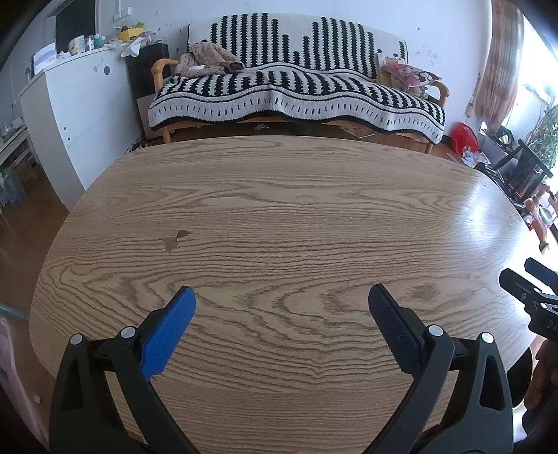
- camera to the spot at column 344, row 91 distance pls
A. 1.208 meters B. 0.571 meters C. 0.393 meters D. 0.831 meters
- D.
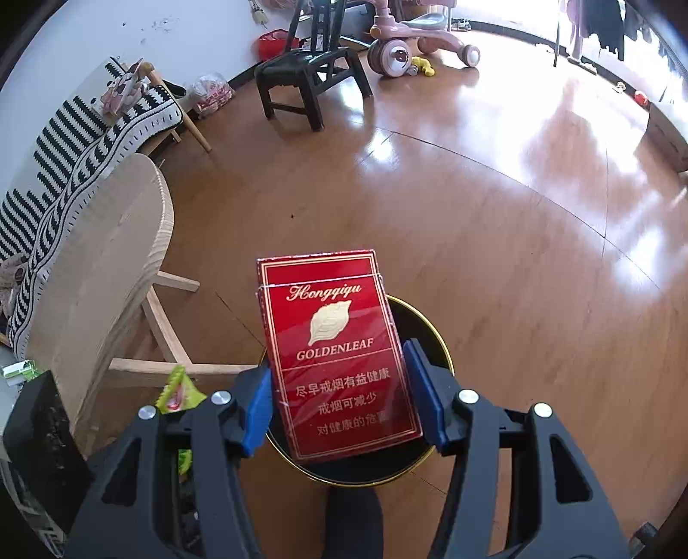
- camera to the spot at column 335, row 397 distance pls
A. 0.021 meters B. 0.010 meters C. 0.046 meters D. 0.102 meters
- D.
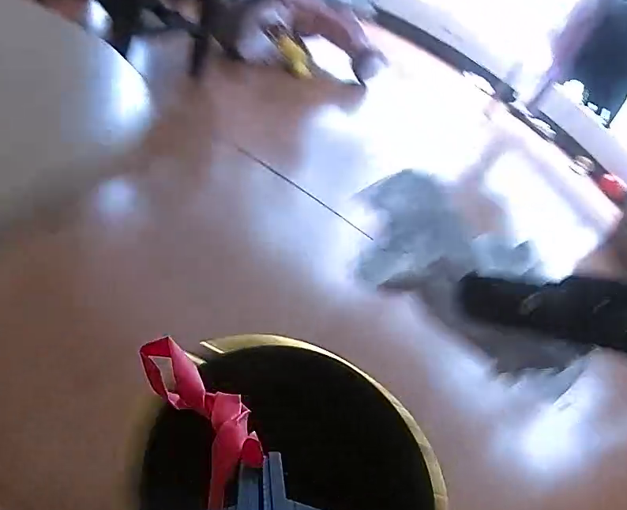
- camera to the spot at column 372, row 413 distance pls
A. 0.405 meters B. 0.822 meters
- A.
